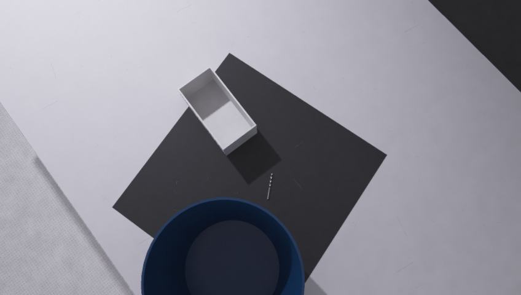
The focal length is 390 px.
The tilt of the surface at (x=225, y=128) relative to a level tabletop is 0°.
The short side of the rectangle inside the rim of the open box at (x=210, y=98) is 7.6 cm.
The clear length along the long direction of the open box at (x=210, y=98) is 15.1 cm.
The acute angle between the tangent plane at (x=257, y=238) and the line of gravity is 90°.
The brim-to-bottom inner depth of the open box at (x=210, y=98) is 6.1 cm.
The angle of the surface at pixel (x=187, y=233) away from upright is 13°.
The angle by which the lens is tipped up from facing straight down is 12°.
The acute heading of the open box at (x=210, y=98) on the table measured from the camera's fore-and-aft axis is 33°.
